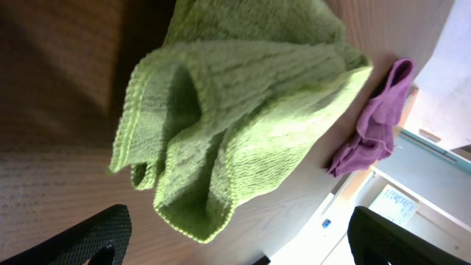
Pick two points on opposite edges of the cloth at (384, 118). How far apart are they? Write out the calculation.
Real span ~ 25.3 cm
Edges: (352, 171), (413, 73)
Apparent span = sqrt((413 - 352)**2 + (171 - 73)**2) = 115 px
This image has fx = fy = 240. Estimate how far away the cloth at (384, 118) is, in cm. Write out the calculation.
Depth = focal length * real span / apparent span = 240 * 25.3 / 115 = 52.8 cm
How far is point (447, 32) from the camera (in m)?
0.62
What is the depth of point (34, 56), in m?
0.07
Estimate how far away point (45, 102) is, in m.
0.08
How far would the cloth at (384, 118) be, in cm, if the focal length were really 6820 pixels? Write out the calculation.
Depth = focal length * real span / apparent span = 6820 * 25.3 / 115 = 1500.4 cm
